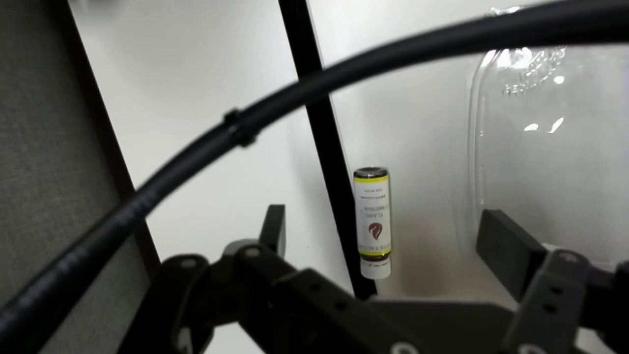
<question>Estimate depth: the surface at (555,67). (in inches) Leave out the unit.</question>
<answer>9.1</answer>
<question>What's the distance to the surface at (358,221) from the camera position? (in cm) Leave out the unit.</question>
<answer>25.4</answer>
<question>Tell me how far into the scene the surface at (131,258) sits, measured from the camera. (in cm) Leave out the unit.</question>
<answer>31.4</answer>
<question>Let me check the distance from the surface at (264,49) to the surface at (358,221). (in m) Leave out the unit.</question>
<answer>0.139</answer>
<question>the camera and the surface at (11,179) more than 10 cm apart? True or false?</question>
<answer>True</answer>
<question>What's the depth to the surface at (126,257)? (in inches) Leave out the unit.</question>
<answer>12.2</answer>
